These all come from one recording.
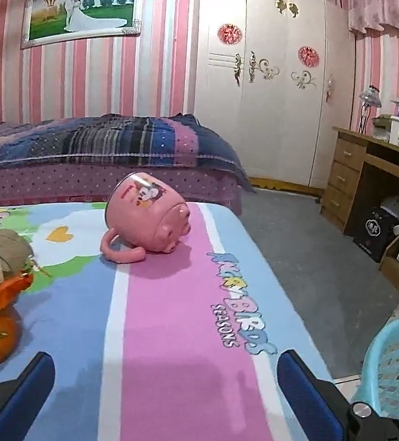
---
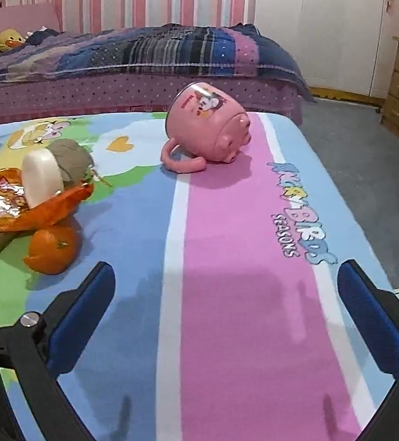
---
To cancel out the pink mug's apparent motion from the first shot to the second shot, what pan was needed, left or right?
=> right
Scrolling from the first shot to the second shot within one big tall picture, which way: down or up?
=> down
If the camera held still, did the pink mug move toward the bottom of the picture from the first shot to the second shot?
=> no
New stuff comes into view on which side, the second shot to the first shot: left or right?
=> right
